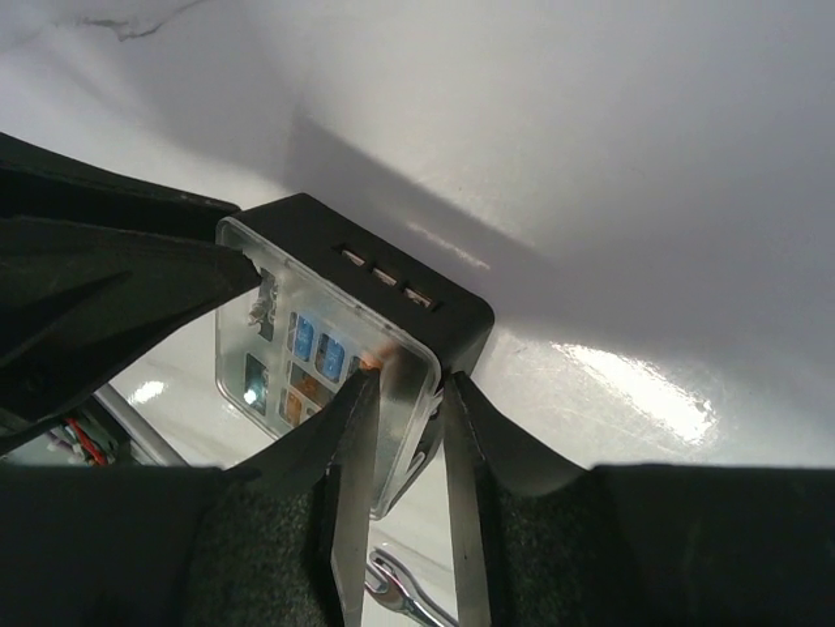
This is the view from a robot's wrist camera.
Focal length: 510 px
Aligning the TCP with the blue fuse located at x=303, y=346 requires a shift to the left.
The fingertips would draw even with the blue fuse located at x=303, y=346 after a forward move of 1.6 cm.
